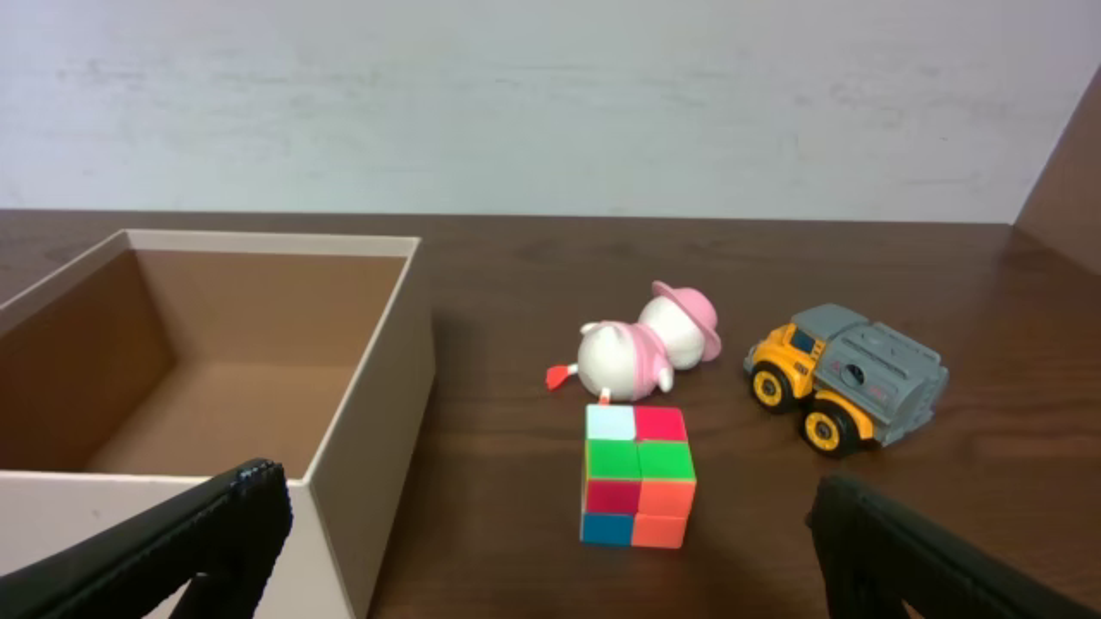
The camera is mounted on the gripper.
- Using a camera-centered coordinate system with x forward, y left, z up, where is the truck, in cm?
= [31.7, -16.5, -3.2]
